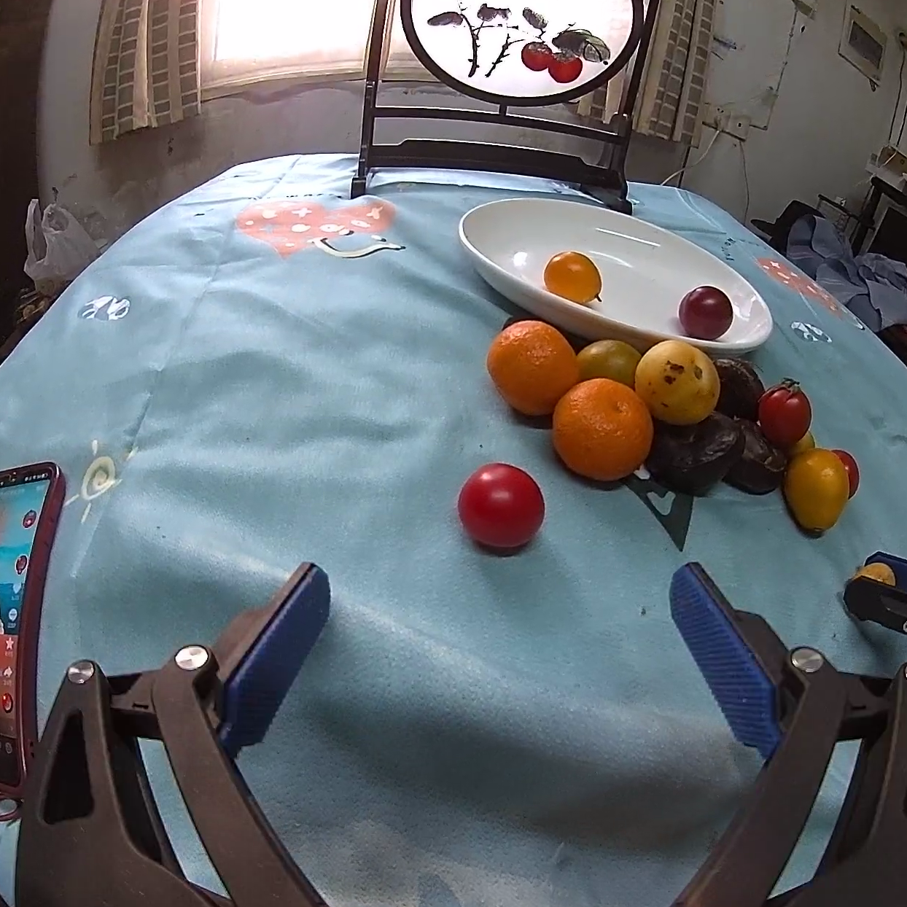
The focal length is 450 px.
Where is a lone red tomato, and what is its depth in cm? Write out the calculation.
Pixel: (501, 504)
Endpoints: (469, 476), (532, 540)
Size in pixels = sqrt((532 - 469)^2 + (540 - 476)^2) = 90 px
Real size: about 3.2 cm
Distance = focal length * real size / size in pixels = 450 * 3.2 / 90 = 16.0 cm
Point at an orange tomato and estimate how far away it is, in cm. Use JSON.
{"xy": [572, 275], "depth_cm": 28.0}
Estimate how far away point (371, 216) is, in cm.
38.7
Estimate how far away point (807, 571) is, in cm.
17.0
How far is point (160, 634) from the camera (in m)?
0.110
